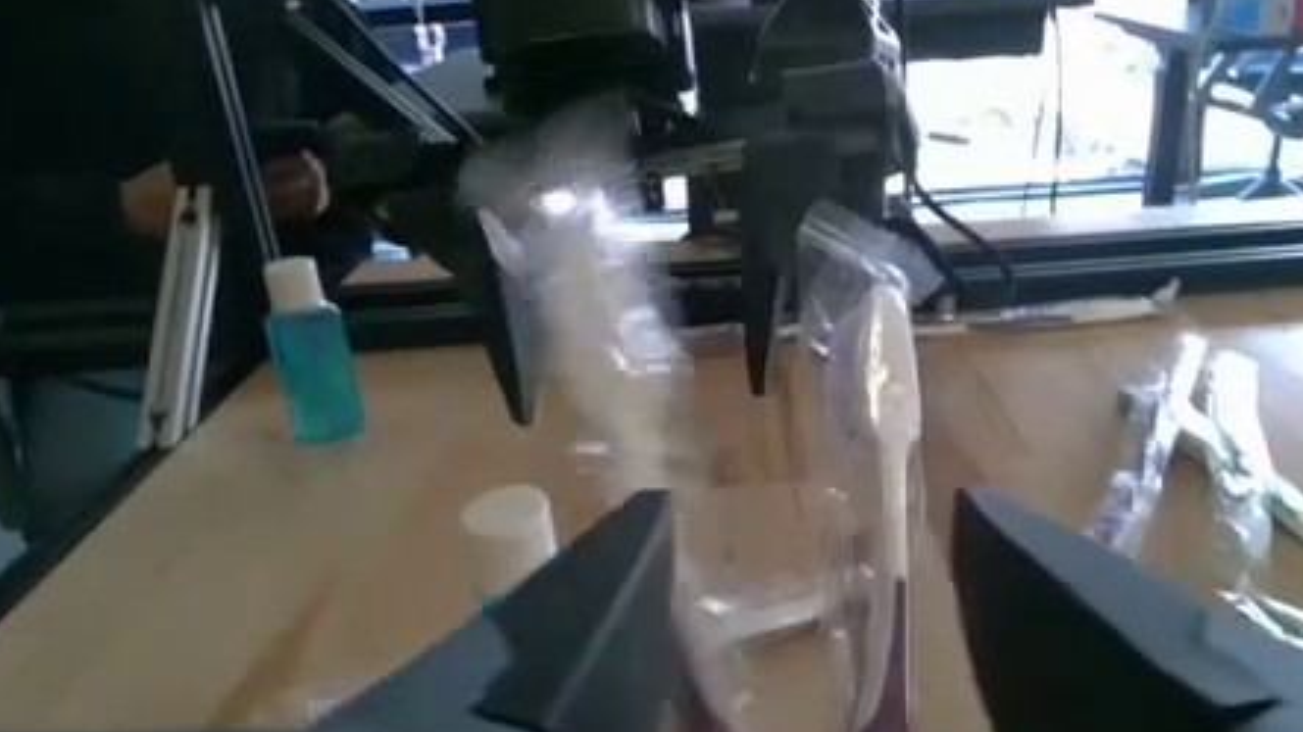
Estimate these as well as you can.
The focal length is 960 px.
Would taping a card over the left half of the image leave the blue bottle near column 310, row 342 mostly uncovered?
no

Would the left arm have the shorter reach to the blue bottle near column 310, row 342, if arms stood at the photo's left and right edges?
yes

